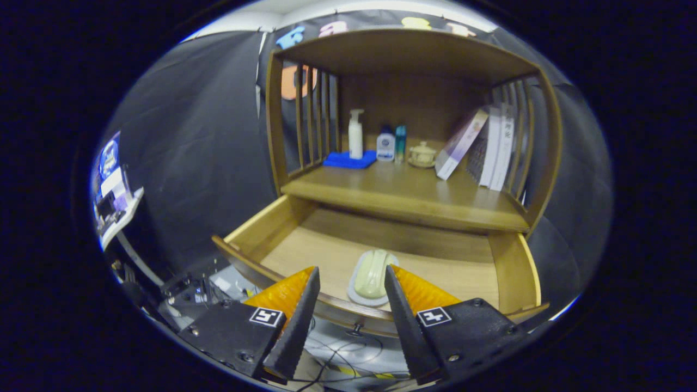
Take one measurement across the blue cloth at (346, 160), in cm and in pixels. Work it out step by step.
Physical size ~ 16.3 cm
Endpoints: (324, 161), (375, 159)
Size in the image = sqrt((375 - 324)**2 + (161 - 159)**2) = 51 px
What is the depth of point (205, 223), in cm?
85.0
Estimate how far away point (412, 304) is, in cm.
7.9
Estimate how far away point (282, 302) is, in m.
0.08
